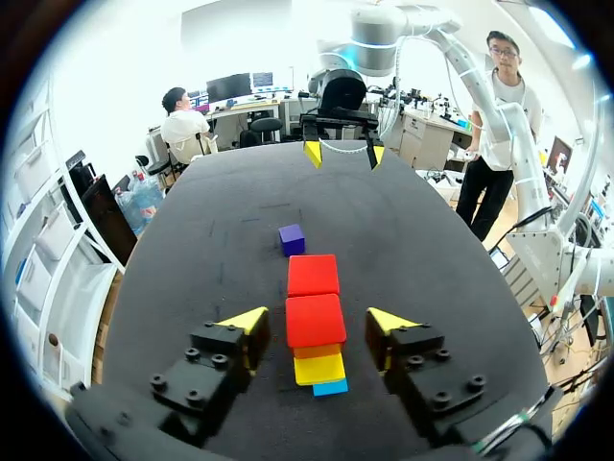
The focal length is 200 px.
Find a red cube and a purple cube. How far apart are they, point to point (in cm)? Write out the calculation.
Red cube: pixel (312, 273), depth ≈ 12.4 cm
Purple cube: pixel (291, 234), depth ≈ 27.5 cm
Offset in the image plane ≈ 4.0 cm
Depth offset = 27.5 − 12.4 = 15.1 cm
Distance = √(offset in the image plane² + depth offset²) = √(4.0² + 15.1²) = 15.6 cm
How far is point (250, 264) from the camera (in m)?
0.28
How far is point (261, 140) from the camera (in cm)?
194.2
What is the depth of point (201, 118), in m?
1.44
